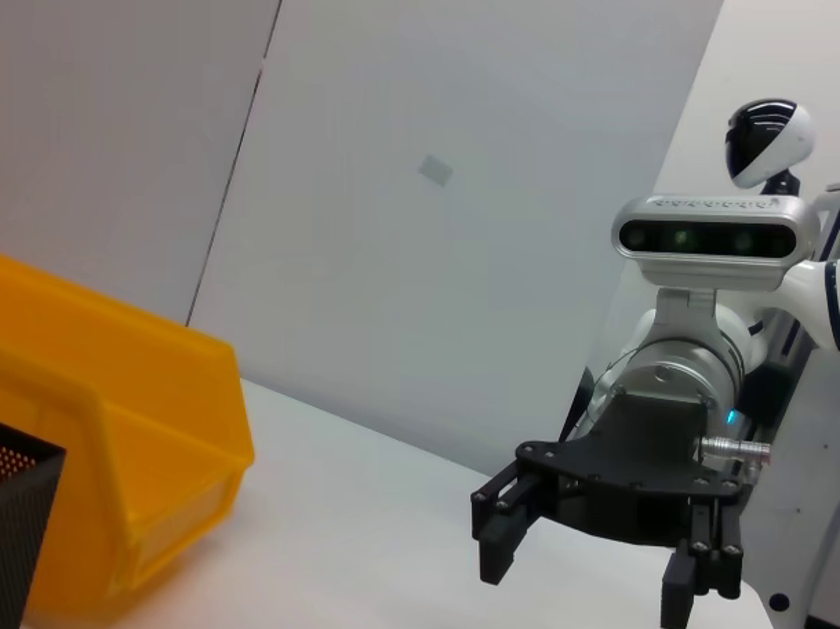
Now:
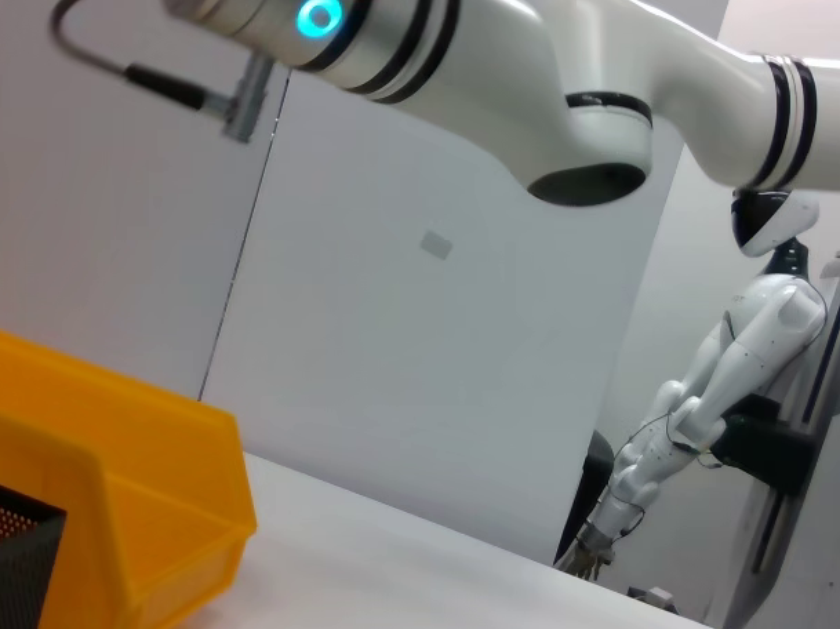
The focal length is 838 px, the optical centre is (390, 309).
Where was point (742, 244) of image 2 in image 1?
[734, 175]
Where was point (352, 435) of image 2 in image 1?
[343, 361]
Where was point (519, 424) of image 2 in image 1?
[512, 355]
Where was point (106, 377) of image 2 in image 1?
[99, 302]
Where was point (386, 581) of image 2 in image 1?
[379, 510]
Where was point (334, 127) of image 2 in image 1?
[333, 41]
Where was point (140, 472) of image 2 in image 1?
[134, 401]
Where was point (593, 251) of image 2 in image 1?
[597, 182]
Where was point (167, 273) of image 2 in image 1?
[158, 192]
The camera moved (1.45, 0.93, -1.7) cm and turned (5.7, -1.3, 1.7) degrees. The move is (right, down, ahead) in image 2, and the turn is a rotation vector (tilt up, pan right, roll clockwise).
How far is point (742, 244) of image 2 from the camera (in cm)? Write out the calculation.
In image 1: (734, 175)
Lens distortion: small
With the camera's turn undone = (734, 175) rotated by (-5.7, 1.3, -1.7) degrees = (749, 248)
Shift in x = 749 - 742 = 7 px, too small to triangulate
Estimated depth ≈ 208.7 cm
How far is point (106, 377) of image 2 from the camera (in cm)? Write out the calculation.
In image 1: (99, 302)
Lens distortion: small
With the camera's turn undone = (99, 302) rotated by (-5.7, 1.3, -1.7) degrees = (120, 394)
Shift in y = 394 - 377 = 17 px
Pixels from centre = 394 - 309 = 85 px
Depth = (focal length · move down - pixels from centre · move ahead) / shift = (838 · 0.93 - 85 · (-1.7)) / 17 = (779.34 - (-144.5)) / 17 = 923.84 / 17 = 54.3 cm
